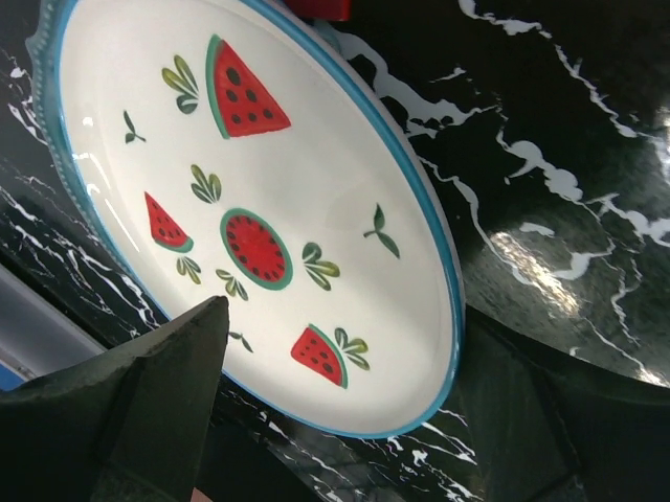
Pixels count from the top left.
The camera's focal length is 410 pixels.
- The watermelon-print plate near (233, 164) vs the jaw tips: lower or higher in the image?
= higher
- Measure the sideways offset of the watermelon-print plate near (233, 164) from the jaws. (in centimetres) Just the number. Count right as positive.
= -3.9
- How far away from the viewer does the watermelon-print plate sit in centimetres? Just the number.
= 16.0
